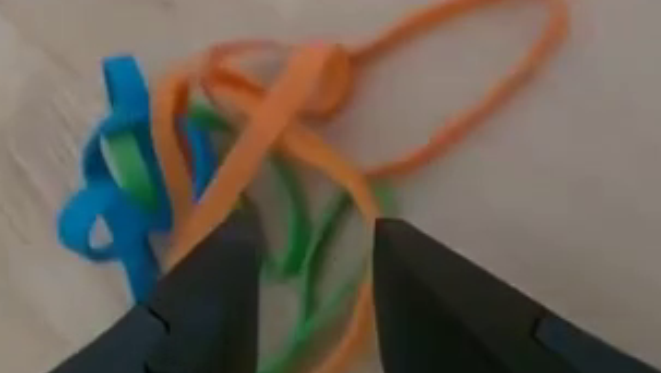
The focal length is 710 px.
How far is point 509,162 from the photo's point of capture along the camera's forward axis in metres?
0.143

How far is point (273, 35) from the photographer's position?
160 mm

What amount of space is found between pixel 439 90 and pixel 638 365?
8.7 cm

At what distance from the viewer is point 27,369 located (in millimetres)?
167

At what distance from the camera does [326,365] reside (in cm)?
14.5

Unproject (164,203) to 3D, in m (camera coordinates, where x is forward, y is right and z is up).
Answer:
(0.151, -0.036, -0.004)

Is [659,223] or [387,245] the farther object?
[659,223]

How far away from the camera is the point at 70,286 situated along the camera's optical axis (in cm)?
16.7

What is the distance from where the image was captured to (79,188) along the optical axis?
170 mm

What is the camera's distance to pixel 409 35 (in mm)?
152

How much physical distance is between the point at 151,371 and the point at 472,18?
111 mm

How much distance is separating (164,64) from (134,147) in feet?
0.095

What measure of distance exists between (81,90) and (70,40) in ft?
0.049

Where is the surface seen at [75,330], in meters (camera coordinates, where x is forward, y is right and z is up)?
(0.165, -0.060, -0.034)

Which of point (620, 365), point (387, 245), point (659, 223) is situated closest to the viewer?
point (620, 365)

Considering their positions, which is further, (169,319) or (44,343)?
(44,343)

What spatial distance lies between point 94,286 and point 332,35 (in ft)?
0.264

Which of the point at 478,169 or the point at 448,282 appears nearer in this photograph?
the point at 448,282

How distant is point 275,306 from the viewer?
0.150 metres

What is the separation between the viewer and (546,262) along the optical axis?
5.49 inches

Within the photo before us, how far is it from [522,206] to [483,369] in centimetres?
7.4

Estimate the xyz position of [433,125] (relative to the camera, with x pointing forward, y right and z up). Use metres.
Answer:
(0.148, 0.021, 0.013)

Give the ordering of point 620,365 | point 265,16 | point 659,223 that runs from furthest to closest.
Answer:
1. point 265,16
2. point 659,223
3. point 620,365
